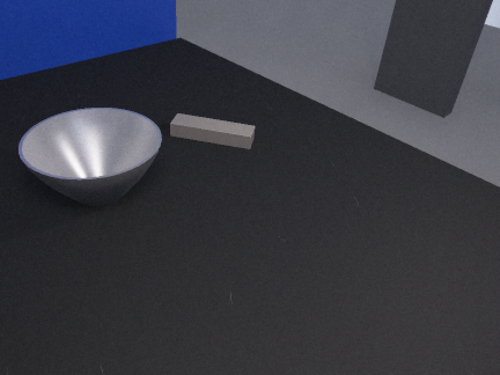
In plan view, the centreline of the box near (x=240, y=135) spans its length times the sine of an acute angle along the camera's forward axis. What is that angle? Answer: 11 deg
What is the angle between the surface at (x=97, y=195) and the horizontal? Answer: 57 deg
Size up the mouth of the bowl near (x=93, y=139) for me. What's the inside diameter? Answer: 7 in
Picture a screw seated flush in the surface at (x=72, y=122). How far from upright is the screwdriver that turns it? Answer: 67 deg
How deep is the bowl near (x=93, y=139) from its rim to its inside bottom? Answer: 4 in
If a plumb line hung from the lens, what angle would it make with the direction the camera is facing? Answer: 52 deg
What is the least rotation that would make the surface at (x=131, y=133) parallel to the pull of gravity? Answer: 29 deg
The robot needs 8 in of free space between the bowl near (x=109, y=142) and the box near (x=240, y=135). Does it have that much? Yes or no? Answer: no
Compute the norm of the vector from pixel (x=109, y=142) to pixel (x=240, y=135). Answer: 9 in
